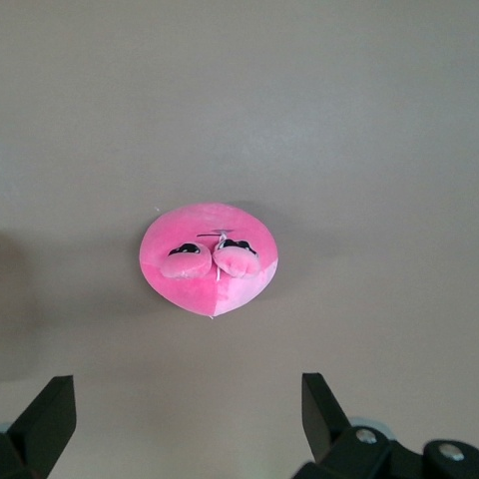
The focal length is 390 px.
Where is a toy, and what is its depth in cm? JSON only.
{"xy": [209, 257], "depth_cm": 43.6}
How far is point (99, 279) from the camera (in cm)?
62.1
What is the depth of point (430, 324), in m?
0.628
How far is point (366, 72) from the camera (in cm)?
57.0
